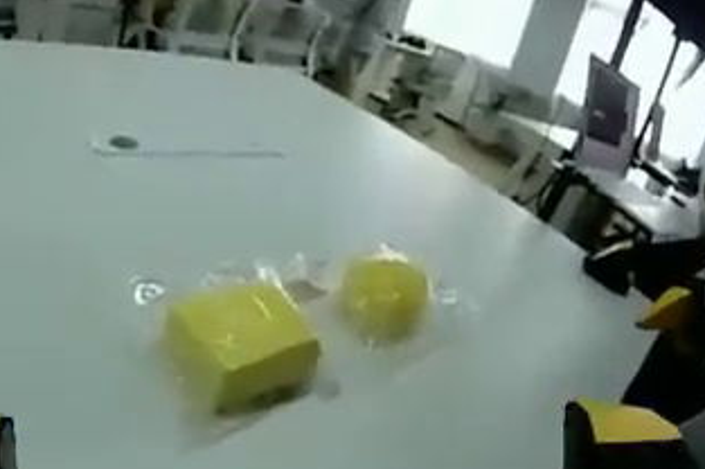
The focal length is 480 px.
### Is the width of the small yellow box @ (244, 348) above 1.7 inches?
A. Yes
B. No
A. Yes

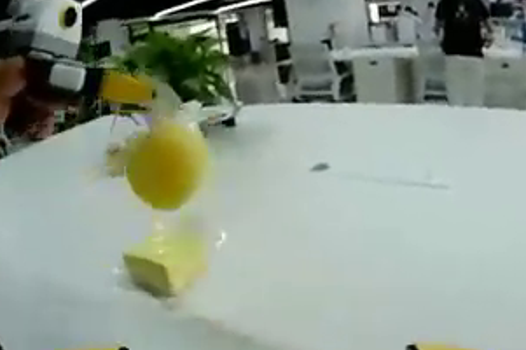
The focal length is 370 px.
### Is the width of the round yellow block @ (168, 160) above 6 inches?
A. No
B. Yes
A. No

